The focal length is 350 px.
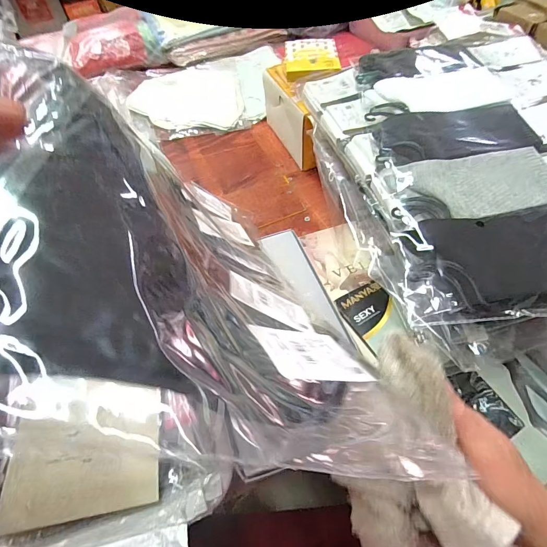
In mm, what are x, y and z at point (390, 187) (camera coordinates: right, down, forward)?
(134, -98, 402)

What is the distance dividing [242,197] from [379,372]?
1.720ft

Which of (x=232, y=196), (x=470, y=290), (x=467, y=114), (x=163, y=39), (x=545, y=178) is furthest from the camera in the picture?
(x=163, y=39)

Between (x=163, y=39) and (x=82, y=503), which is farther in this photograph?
(x=163, y=39)

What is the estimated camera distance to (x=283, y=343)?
0.21m

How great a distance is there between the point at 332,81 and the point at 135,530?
2.041 feet

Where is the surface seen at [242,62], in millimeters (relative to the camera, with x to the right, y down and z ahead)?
(-86, -593, 993)

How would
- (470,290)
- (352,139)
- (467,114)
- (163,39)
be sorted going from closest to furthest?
1. (470,290)
2. (467,114)
3. (352,139)
4. (163,39)

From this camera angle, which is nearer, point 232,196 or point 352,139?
point 352,139

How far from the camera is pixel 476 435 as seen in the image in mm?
240

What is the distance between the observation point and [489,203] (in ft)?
1.13

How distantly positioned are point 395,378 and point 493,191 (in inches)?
9.28

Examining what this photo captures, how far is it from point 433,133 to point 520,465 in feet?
1.11

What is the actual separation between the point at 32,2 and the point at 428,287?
2592 millimetres

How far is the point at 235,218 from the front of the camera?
0.47 metres

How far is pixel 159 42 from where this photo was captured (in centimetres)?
101.9

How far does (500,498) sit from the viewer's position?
0.23m

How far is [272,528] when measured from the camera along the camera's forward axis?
557 millimetres

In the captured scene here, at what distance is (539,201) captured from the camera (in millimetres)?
337

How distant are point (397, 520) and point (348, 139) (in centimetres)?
42.8

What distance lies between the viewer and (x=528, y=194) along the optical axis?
1.123ft

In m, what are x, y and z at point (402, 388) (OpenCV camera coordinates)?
(0.084, 0.075, 0.230)
